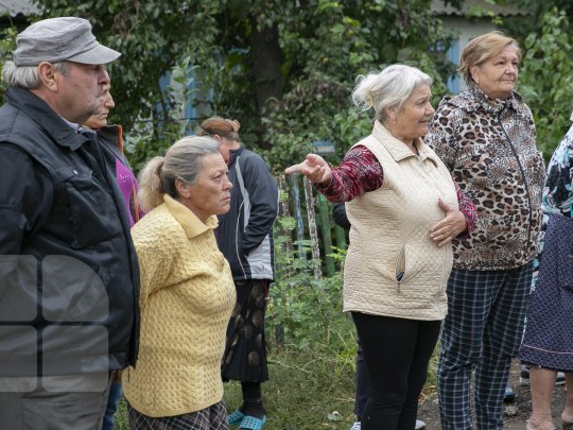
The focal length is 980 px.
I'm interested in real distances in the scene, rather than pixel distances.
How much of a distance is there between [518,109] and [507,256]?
730 mm

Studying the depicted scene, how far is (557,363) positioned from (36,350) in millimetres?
3143

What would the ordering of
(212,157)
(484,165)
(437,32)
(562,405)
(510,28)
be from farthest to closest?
(510,28) → (437,32) → (562,405) → (484,165) → (212,157)

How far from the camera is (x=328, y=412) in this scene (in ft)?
19.0

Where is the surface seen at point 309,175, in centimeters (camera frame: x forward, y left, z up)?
(374, -9, 15)

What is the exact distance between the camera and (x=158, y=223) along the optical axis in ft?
12.0

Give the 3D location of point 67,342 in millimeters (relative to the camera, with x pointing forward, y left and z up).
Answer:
(2986, 661, -384)

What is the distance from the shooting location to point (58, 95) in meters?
3.09

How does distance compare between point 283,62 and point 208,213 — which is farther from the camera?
point 283,62

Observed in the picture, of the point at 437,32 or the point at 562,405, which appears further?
the point at 437,32

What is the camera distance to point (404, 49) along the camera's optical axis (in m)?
10.5

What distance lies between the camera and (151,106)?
10568mm

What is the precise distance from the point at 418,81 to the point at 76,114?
166 cm

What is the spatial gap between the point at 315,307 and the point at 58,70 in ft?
13.4

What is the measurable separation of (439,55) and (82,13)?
3.94 meters

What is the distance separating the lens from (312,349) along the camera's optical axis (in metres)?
6.60

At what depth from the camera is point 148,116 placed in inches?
412

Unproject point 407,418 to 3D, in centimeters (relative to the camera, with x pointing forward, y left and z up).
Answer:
(438, -54, -91)

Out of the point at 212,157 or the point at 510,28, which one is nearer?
the point at 212,157

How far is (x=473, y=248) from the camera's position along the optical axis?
459 centimetres

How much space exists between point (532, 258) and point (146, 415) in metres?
2.04

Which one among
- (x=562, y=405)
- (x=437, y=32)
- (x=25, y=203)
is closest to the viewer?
(x=25, y=203)

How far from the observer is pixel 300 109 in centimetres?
974
